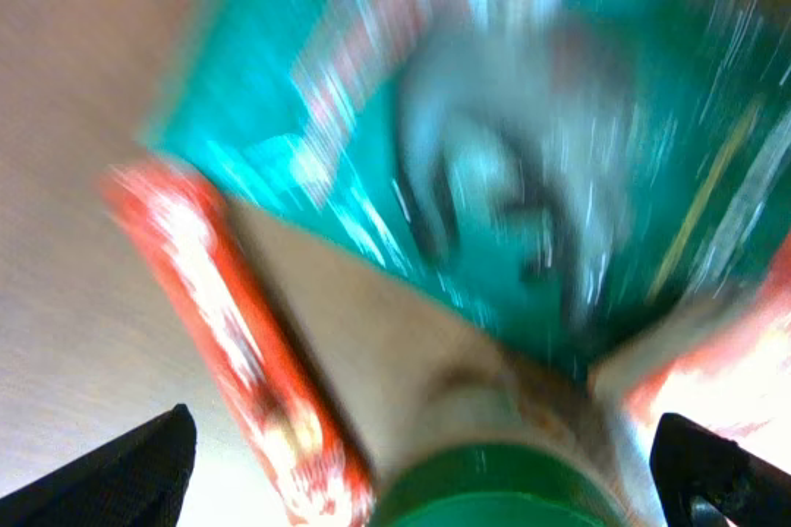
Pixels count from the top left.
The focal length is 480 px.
If the gripper swept sideways toward the red tube, which of its sides, right or left, would the gripper reach first, as seen from the camera?
right
Were the wrist camera rolled upside down about its lens axis, would the teal pack show up to the right or left of the red tube?
left
Suppose the teal pack moved straight down the image without any sideways drift. Would it end up in the left half of the frame?
no
